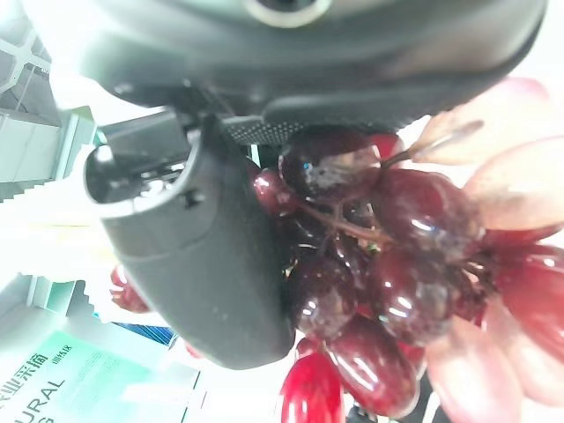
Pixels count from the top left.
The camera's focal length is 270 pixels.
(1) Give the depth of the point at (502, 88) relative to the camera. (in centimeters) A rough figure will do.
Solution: 6 cm
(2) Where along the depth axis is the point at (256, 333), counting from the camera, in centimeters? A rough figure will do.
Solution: 8 cm
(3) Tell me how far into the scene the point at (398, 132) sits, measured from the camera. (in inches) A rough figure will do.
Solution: 3 in
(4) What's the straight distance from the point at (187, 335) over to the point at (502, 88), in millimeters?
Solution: 101 mm
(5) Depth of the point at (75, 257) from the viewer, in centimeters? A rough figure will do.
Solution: 9 cm
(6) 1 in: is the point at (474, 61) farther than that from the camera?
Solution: Yes
